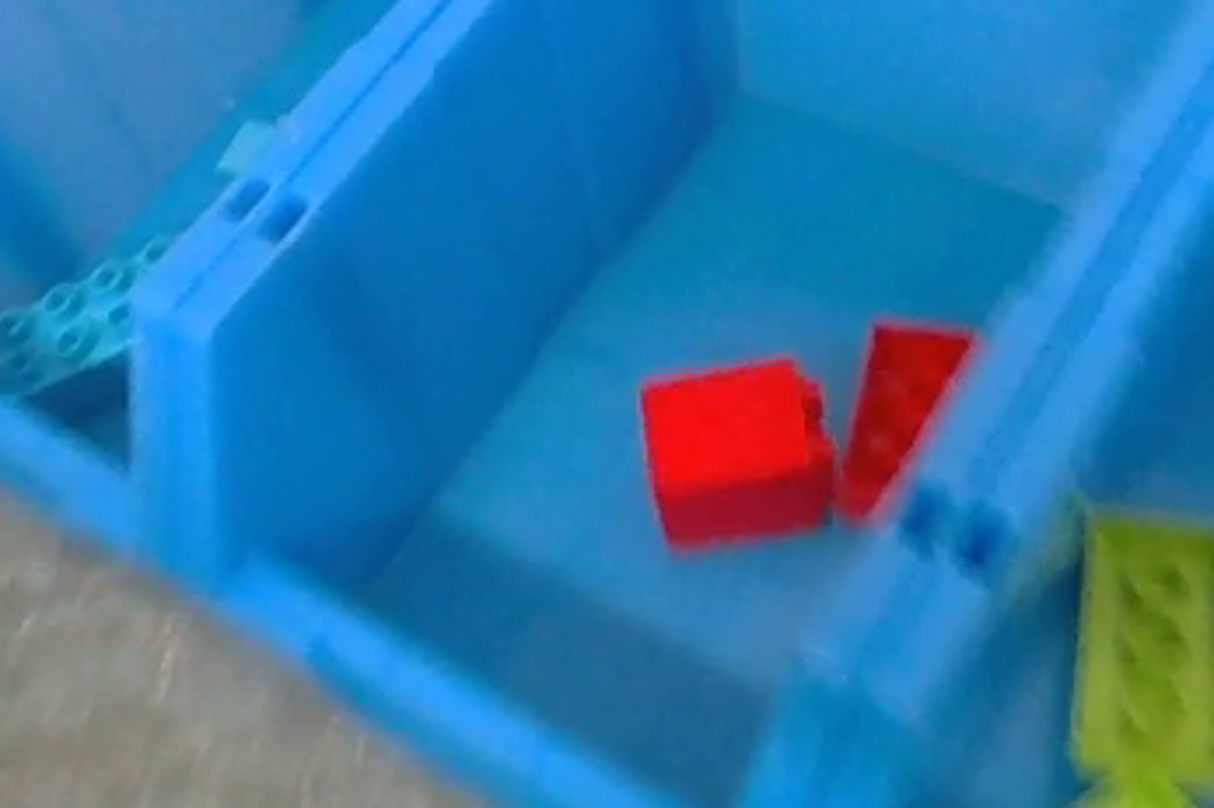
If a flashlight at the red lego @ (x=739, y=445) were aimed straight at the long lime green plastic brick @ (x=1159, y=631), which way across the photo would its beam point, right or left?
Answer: Right
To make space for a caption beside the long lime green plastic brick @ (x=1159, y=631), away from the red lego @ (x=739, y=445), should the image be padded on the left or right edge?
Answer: Right
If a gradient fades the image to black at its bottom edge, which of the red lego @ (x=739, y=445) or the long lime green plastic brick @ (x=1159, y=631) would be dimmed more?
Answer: The long lime green plastic brick
